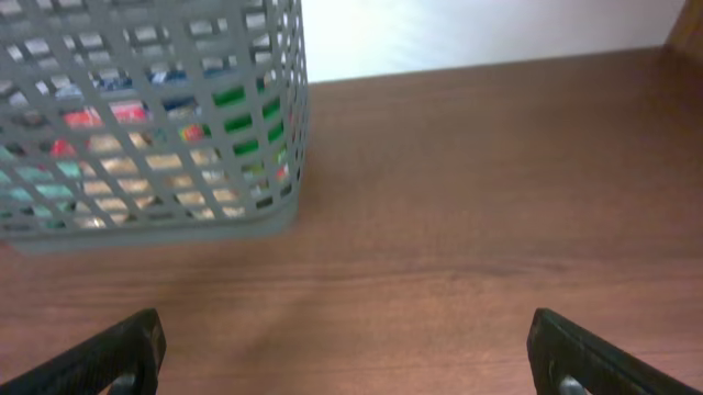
Q: camera to the spot at 289,86 distance pls
[cm] No need to be exact.
A: 31 cm or so.
Q: camera to the spot at 359,88 distance pls
[cm] No need to be exact.
A: 59 cm or so.
Q: camera to the spot at 80,224 distance pls
[cm] No need to be exact.
A: 35 cm or so.
Q: camera to the spot at 482,185 distance pls
[cm] No need to be exact.
A: 40 cm or so.
Q: camera to the spot at 625,97 distance pls
[cm] No need to be exact.
A: 50 cm or so.
Q: camera to the spot at 234,92 distance pls
[cm] No need to be exact.
A: 26 cm or so.
